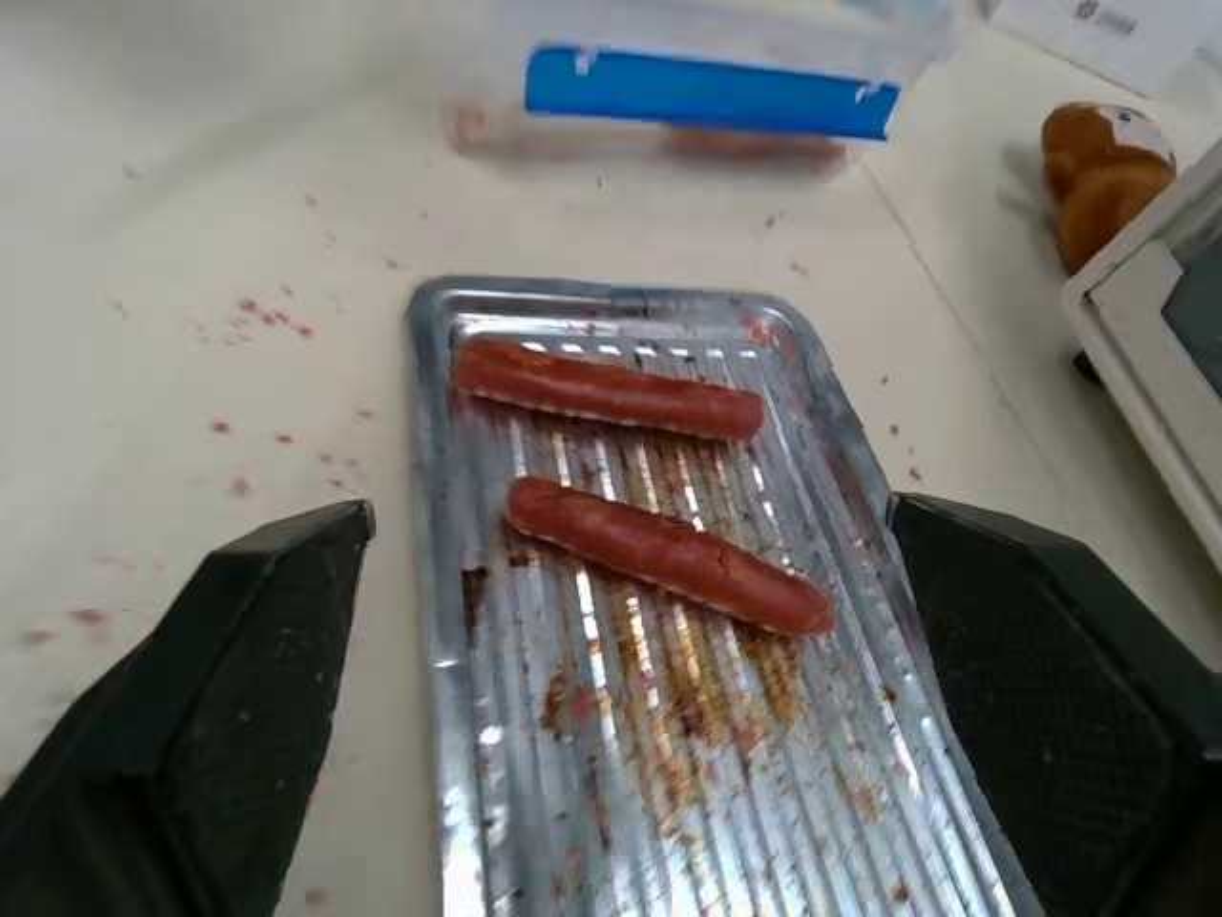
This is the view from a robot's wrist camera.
The estimated width of the sausage at (646, 545) is 0.7 in.
The longest side of the sausage at (646, 545) is approximately 3.5 in.
